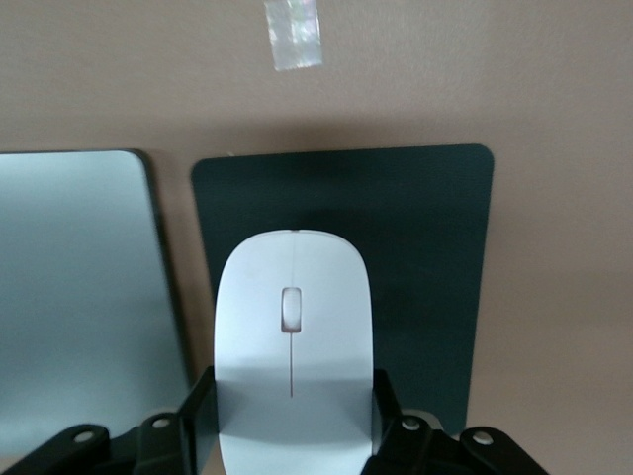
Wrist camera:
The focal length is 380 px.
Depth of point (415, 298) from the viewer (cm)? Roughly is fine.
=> About 23 cm
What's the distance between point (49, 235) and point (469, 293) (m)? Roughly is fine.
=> About 0.24 m
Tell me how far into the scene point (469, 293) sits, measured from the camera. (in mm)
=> About 229 mm
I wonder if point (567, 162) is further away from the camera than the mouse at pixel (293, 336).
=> Yes
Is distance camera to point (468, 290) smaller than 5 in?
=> No
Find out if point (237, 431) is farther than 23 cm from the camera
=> No
